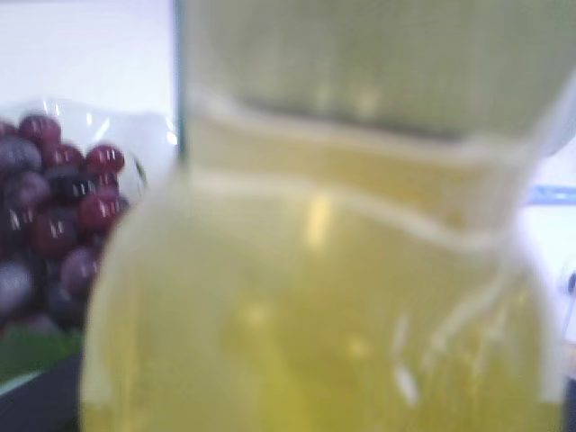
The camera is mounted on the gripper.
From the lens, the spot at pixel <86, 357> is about 8.3 cm away.
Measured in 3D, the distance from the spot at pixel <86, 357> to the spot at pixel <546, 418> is 7.7 cm.
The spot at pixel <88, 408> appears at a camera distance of 7.0 cm.
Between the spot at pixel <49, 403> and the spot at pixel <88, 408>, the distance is 0.6 cm.
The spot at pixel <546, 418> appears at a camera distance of 6.5 cm.
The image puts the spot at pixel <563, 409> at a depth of 6.7 cm.
